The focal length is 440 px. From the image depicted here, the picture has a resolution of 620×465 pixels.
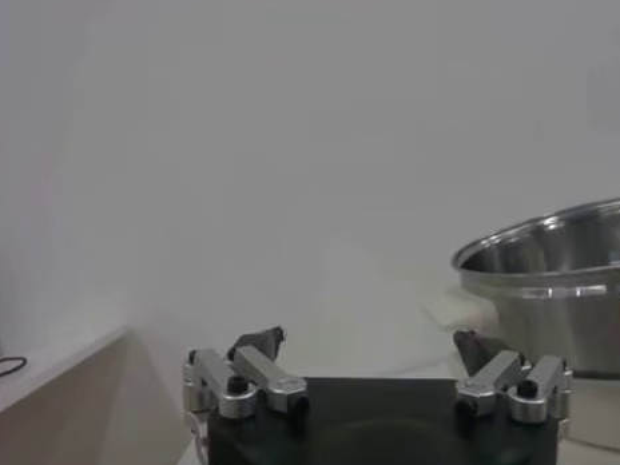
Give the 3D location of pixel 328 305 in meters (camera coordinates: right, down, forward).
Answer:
(0.031, 0.119, 0.724)

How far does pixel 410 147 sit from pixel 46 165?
59.2cm

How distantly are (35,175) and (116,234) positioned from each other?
0.533 ft

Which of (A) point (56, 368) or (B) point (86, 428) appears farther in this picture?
(B) point (86, 428)

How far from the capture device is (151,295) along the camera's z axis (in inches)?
29.50

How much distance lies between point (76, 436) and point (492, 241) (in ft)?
2.453

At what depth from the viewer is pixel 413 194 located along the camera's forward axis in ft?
2.298

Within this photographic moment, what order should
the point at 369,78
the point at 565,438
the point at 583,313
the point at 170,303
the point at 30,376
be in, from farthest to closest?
the point at 170,303 → the point at 369,78 → the point at 30,376 → the point at 565,438 → the point at 583,313

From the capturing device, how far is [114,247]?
750mm

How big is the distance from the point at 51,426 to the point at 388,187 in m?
0.690

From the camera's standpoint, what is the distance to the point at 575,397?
0.284 m

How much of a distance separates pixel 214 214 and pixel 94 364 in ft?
1.048

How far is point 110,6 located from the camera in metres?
0.727

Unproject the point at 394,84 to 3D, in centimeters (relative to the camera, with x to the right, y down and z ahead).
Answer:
(13.7, -23.6, 69.1)

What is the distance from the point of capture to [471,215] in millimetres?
694

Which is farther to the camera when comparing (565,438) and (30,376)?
(30,376)

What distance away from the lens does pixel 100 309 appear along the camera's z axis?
758 millimetres

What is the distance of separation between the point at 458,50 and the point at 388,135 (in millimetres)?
176

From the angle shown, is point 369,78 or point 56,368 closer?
point 56,368

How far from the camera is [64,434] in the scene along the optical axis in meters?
0.781

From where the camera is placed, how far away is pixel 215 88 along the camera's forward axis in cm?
71.8

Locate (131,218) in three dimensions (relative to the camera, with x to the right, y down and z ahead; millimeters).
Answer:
(-287, -23, 744)

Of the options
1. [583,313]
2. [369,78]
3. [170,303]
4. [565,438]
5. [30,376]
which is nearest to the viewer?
[583,313]
